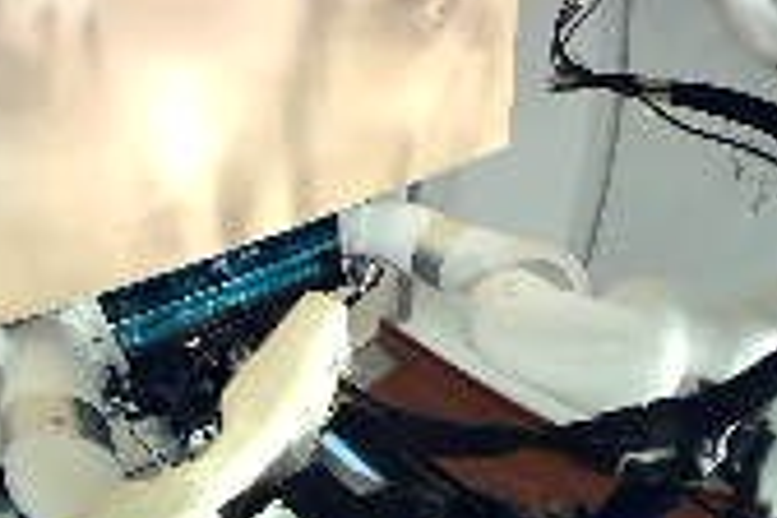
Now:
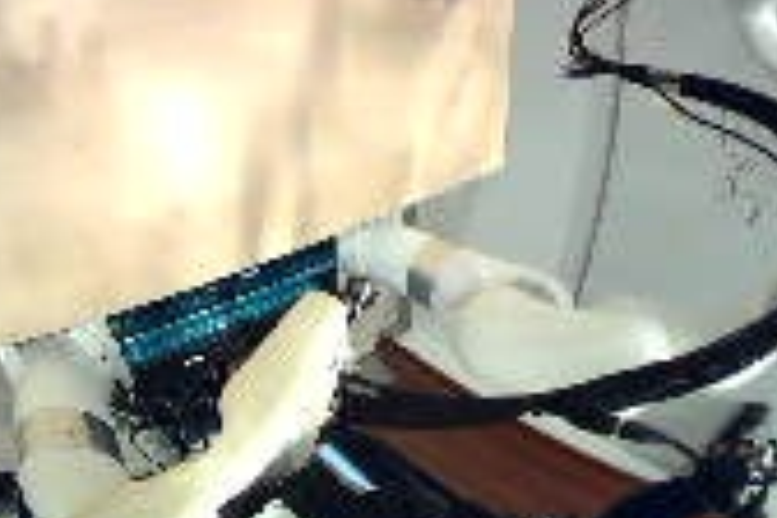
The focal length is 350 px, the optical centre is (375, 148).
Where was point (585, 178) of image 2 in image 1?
[586, 165]
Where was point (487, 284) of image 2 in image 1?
[496, 266]
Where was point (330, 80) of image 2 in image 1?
[327, 61]
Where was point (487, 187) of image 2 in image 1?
[493, 164]
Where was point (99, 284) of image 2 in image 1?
[92, 265]
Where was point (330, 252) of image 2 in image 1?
[332, 230]
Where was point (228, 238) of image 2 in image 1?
[226, 219]
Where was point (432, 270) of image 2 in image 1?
[438, 249]
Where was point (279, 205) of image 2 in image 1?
[277, 189]
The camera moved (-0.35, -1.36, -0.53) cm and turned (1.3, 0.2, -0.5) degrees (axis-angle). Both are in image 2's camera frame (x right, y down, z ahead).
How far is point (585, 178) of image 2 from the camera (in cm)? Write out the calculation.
Match in image 1: (586, 165)
Lens distortion: too large to triangulate
Depth ≈ 104.2 cm
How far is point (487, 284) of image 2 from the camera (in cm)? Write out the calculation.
Match in image 1: (496, 266)
Lens distortion: too large to triangulate
Depth ≈ 38.1 cm
